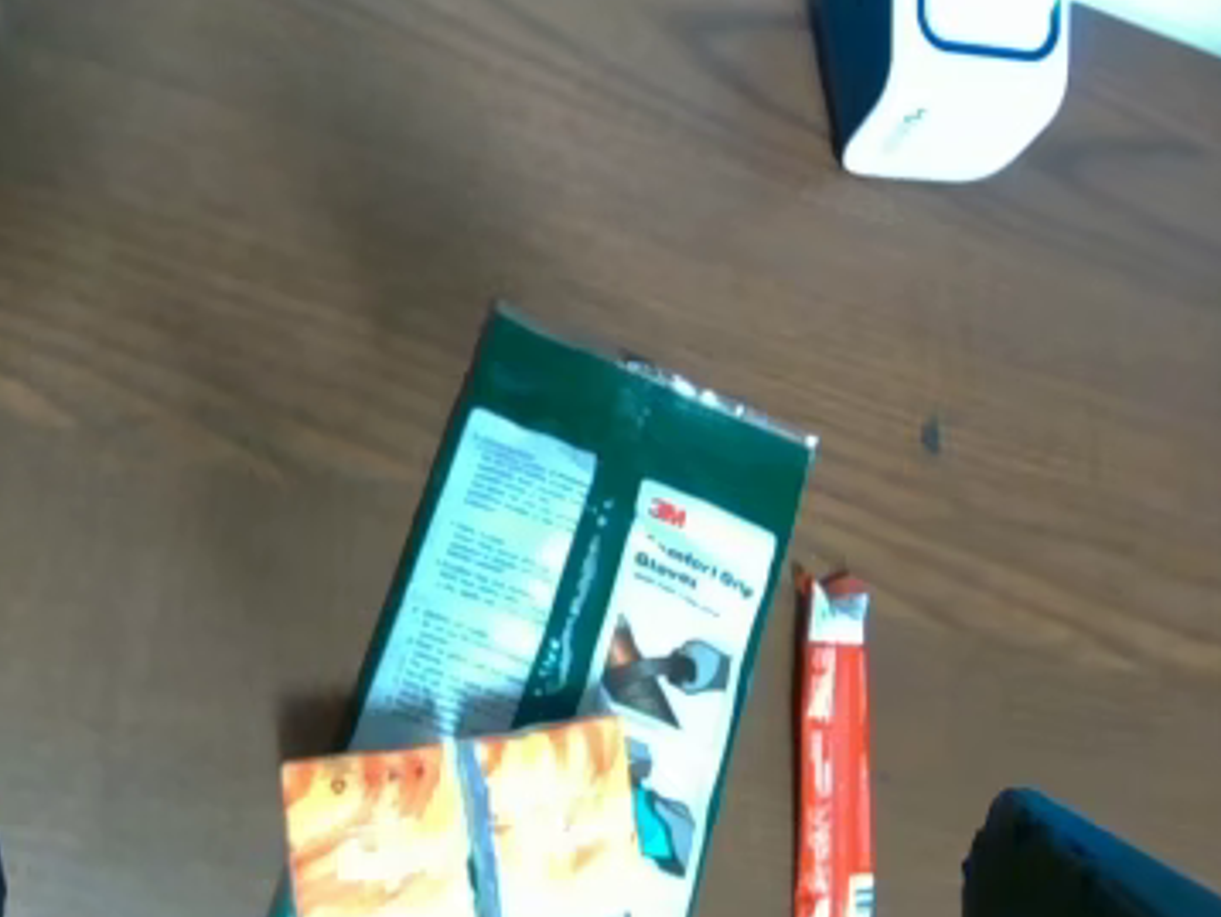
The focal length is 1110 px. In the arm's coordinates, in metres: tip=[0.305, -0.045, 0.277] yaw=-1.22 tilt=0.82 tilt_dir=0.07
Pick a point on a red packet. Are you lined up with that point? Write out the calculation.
Red packet: at (833, 870)
Going straight down, the gripper lands at: (218, 831)
Gap right in the image ≈ 0.218 m
Gap up in the image ≈ -0.013 m
Image right, in the arm's axes = (cos(yaw), sin(yaw)) = (cos(-1.22), sin(-1.22)) = (0.344, -0.939)
Image up, in the arm's axes = (-sin(yaw), cos(yaw)) = (0.939, 0.344)
Move = gap right · image right + gap up · image up = 0.218 · (0.344, -0.939) + (-0.013) · (0.939, 0.344) = (0.063, -0.209) m
Target = tip + move = (0.305, -0.045) + (0.063, -0.209) = (0.368, -0.254) m
Distance to move = √(0.063² + (-0.209)²) = 0.218 m
Lined up (within 0.02 m)? 0.218 ≥ 0.02, so no
